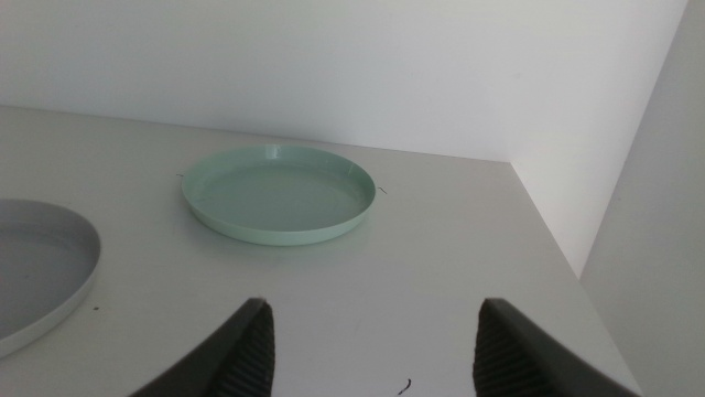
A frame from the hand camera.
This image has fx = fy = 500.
What's the distance from my viewpoint to the point at (90,308)? Answer: 335 mm
What depth would a depth sensor at the camera report for the grey-blue bowl near (33,277)? Answer: 354 mm
Could you estimate how far the green bowl near (281,196) is from the camera? Answer: 495 mm
Which one is closer up, the point at (349,247) or the point at (306,39)? Answer: the point at (349,247)
What's the as-the-crow-flies distance from the green bowl near (281,196) to the grey-blue bowl near (33,277)? Answer: 217 mm
